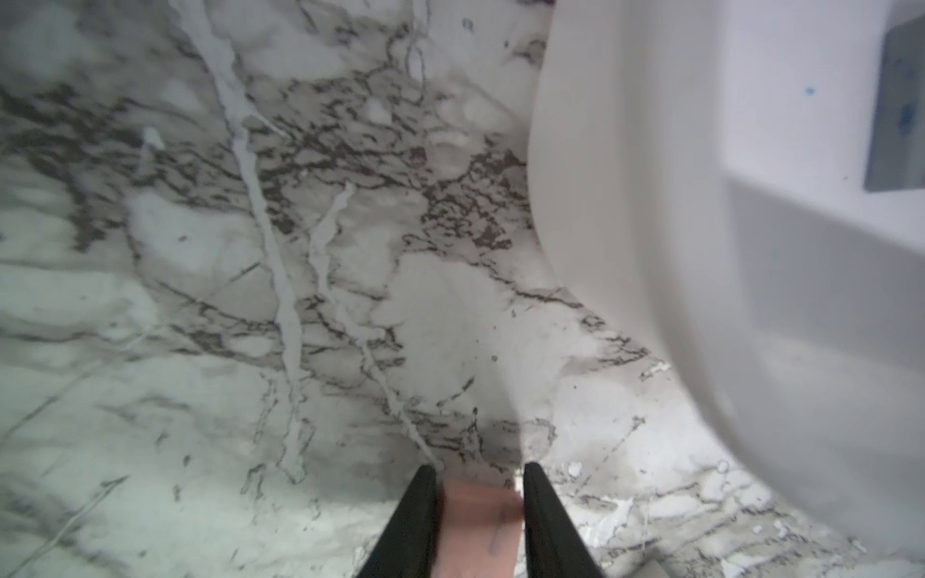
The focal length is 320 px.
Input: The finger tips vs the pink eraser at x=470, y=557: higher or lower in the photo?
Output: The finger tips are higher in the photo.
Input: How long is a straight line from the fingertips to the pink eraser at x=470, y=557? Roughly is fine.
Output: 2 centimetres in a straight line.
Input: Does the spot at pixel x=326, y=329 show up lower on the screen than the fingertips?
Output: No.
